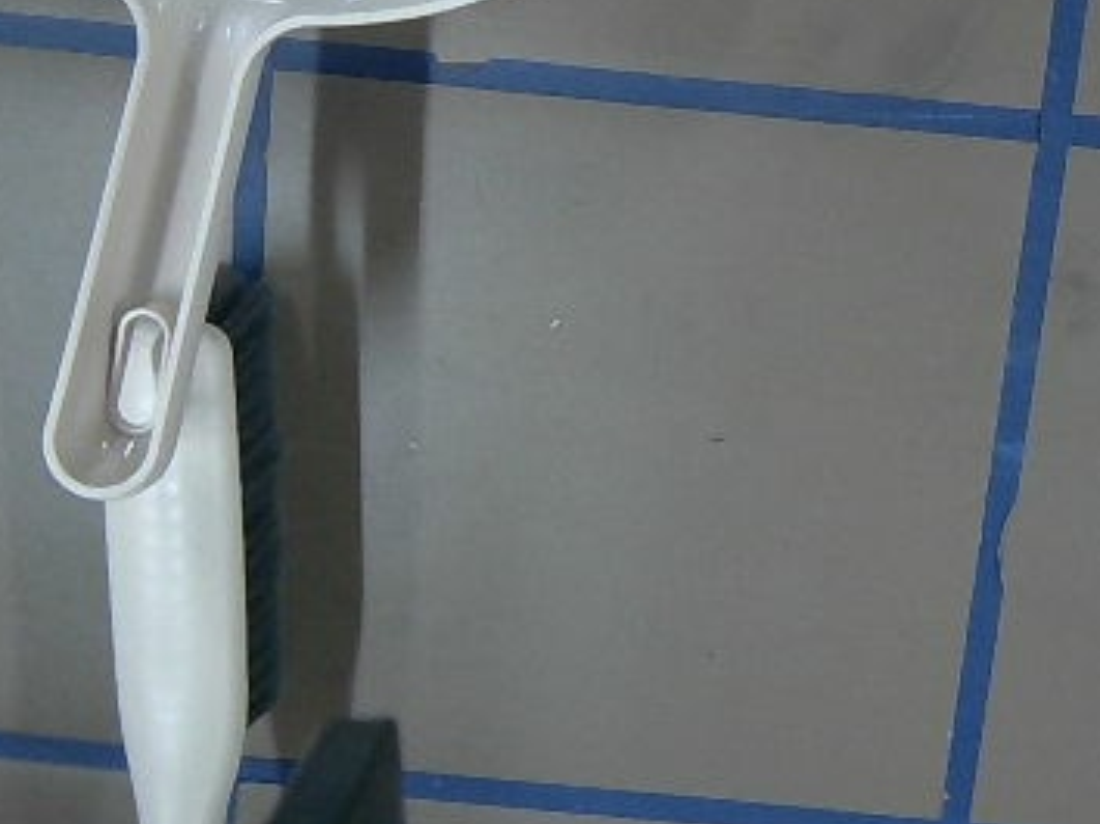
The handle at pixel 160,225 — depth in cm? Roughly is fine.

about 38cm

